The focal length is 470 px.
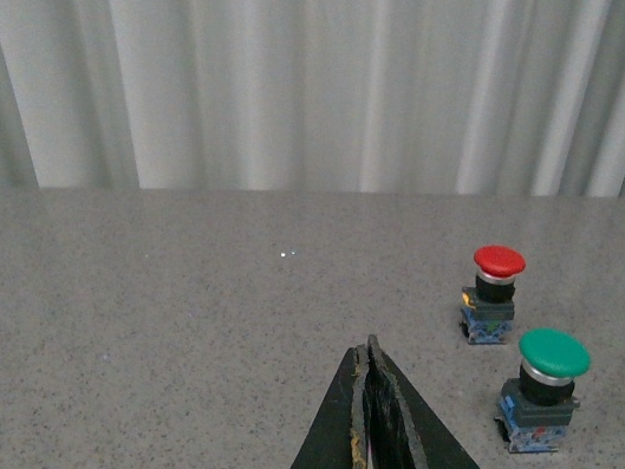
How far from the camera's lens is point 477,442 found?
0.988 feet

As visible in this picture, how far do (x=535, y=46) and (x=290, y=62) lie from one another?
31.6cm

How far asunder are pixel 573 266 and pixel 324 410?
51.2cm

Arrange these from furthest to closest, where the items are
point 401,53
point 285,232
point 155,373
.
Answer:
point 401,53 > point 285,232 > point 155,373

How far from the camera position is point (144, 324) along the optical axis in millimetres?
407

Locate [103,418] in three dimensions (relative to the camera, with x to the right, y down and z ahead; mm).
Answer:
(-143, 126, 314)

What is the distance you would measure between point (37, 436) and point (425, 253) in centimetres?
39.8

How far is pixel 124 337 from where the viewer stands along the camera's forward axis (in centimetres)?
39.2

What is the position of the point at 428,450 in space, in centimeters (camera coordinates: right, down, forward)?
(1.7, 3.2, 6.7)

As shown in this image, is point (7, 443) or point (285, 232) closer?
point (7, 443)

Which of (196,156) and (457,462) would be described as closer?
(457,462)

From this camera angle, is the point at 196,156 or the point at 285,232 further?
the point at 196,156

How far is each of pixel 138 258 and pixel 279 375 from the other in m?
0.240

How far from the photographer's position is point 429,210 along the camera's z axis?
0.636 meters

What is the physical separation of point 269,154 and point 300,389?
39.7 centimetres

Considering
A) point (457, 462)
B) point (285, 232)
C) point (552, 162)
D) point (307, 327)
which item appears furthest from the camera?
point (552, 162)

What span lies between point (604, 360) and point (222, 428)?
0.303 m

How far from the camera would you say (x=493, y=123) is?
0.640 m

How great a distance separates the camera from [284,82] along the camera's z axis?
0.630 meters

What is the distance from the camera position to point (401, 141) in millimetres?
657

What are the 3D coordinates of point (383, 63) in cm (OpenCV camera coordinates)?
(9.0, -21.8, 61.1)

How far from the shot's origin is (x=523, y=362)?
0.921ft

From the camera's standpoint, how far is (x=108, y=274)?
0.479 meters
